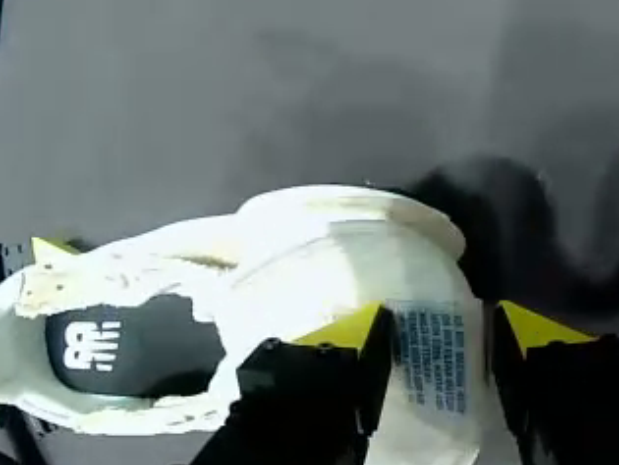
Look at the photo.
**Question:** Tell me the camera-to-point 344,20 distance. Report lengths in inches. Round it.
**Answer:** 8

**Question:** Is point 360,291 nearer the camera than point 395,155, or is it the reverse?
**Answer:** point 360,291

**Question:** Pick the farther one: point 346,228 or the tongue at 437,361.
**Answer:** point 346,228

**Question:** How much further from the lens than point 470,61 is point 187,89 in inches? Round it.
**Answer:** 2

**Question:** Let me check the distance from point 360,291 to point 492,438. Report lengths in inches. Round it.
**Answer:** 6

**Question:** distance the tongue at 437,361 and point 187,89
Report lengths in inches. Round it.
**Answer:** 8

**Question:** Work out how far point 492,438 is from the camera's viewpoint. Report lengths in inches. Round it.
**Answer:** 8

